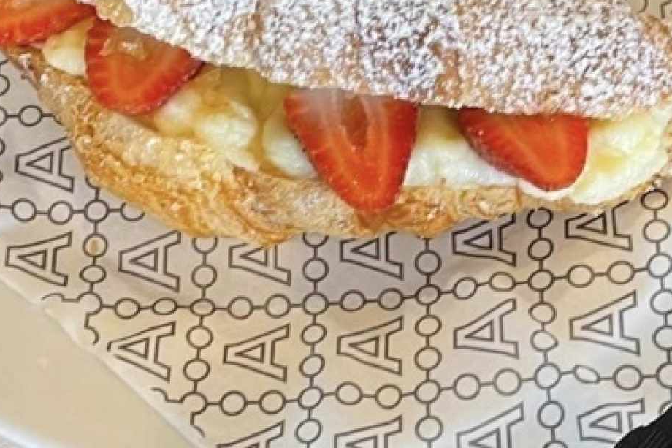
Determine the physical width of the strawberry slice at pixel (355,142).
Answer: 0.030 m
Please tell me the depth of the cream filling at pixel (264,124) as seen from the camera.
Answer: 0.403 m
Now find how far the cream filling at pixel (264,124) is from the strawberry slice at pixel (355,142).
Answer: 0.024 m
